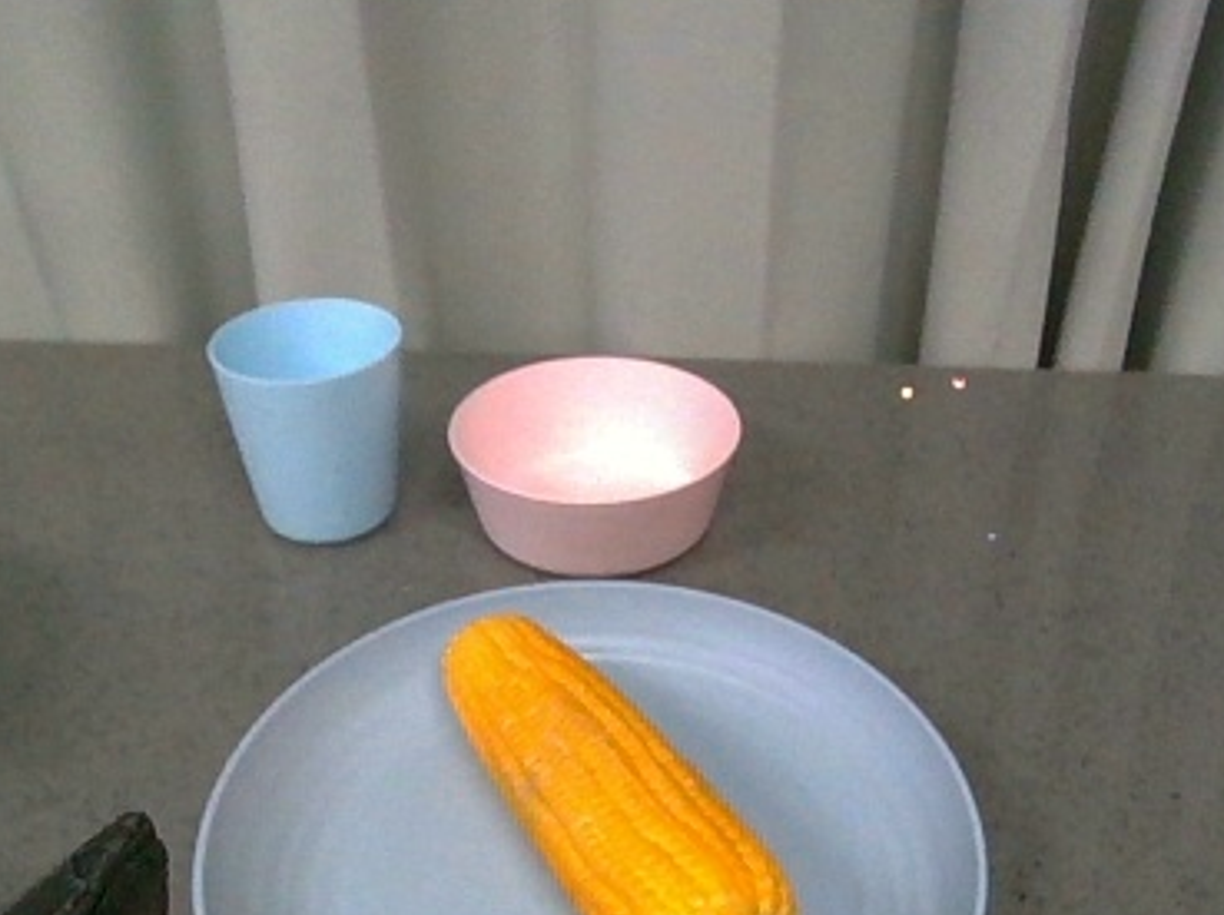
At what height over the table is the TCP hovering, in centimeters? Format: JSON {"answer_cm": 23.4}
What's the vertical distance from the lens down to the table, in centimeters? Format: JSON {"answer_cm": 30.9}
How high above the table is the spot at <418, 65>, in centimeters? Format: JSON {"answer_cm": 14.9}
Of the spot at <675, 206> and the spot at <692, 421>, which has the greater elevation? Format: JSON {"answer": "spot at <675, 206>"}
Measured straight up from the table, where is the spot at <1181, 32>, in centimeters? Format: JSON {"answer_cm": 17.8}
